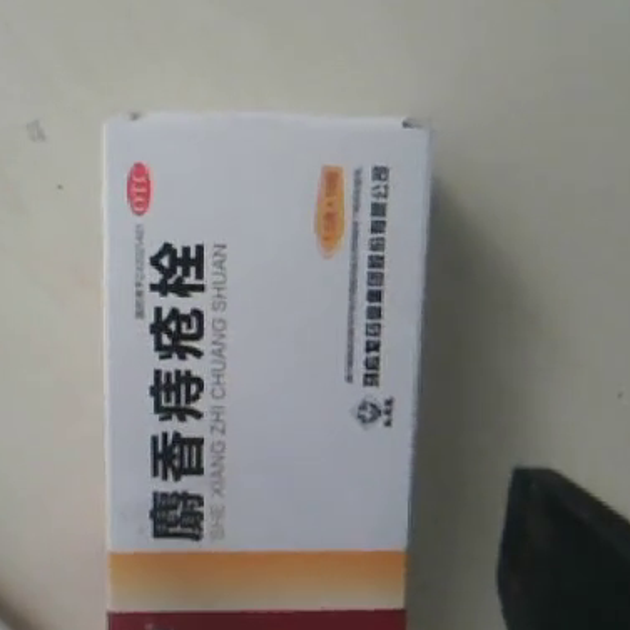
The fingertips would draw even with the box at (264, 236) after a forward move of 40 millimeters.
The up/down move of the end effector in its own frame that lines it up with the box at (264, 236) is 32 millimeters up.
